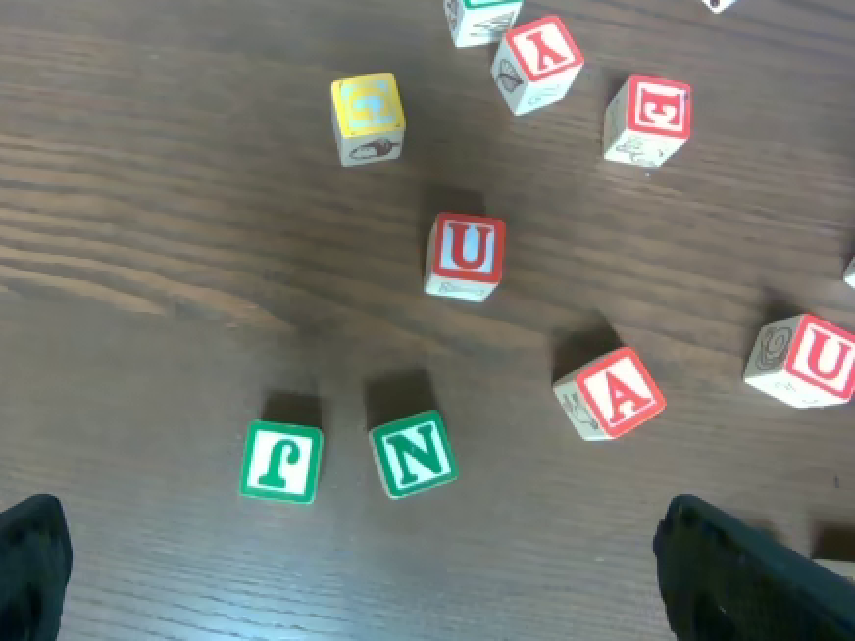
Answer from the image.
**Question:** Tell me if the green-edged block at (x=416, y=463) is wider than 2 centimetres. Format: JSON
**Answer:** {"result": true}

